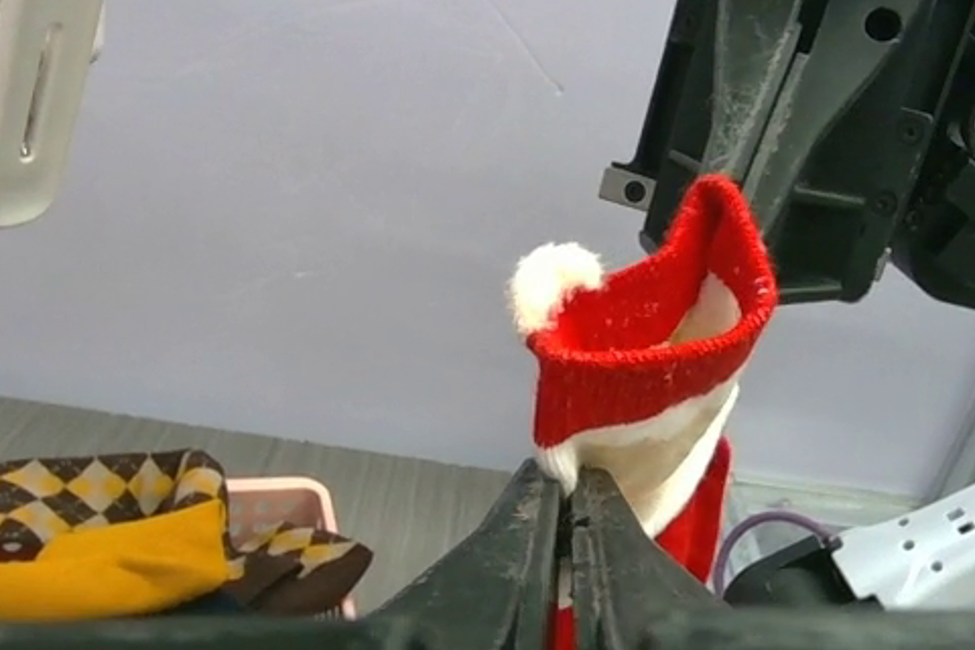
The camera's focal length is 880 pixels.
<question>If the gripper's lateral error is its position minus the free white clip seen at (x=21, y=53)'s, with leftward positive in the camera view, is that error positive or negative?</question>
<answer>negative</answer>
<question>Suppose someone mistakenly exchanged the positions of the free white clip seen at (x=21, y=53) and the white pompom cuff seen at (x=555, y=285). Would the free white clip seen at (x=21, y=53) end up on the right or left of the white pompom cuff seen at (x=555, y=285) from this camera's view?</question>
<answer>right</answer>
